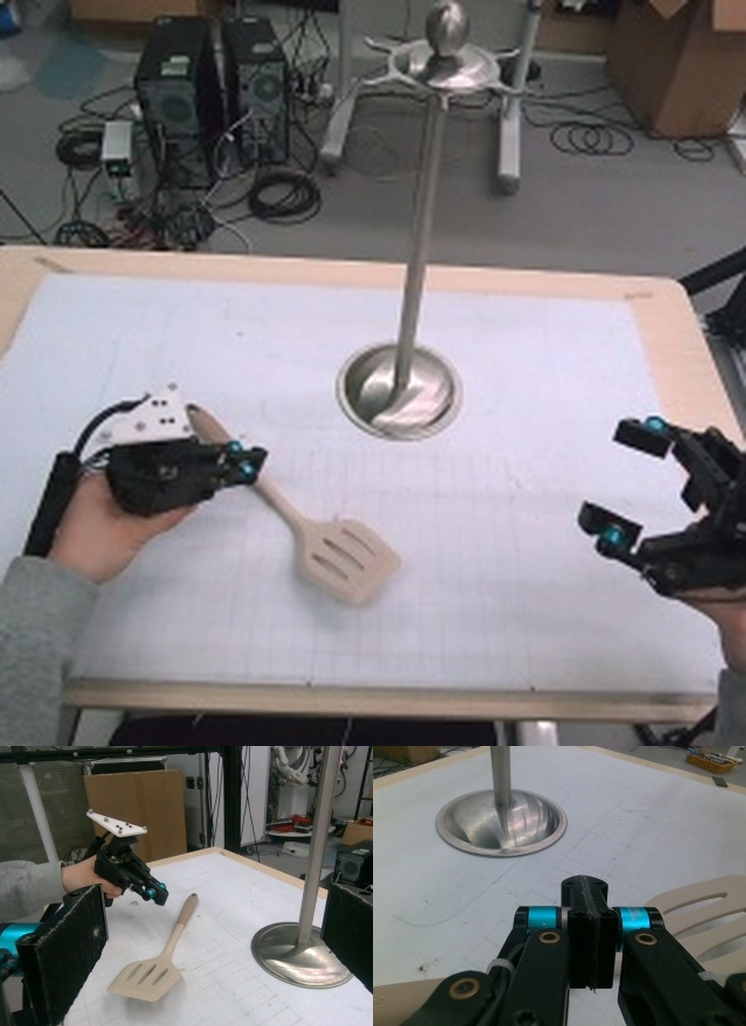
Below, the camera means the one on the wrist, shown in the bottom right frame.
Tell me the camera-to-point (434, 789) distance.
approx. 33.0 cm
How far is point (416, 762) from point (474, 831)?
approx. 200.9 cm
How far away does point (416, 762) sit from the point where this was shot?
approx. 181.6 cm
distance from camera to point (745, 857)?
approx. 29.1 cm
